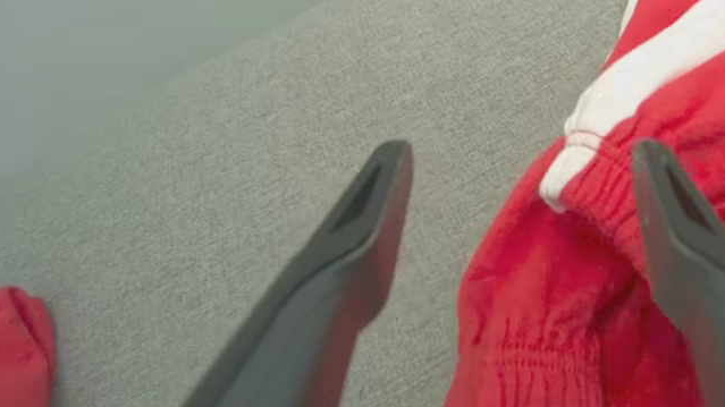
From where the picture was taken, the waistband @ [522, 371] is about 120 millimeters away.
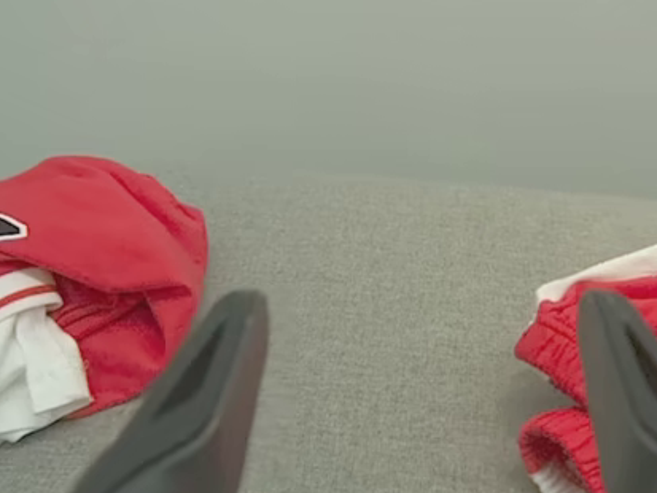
From where the picture was taken, point [345, 107] is about 799 millimeters away.
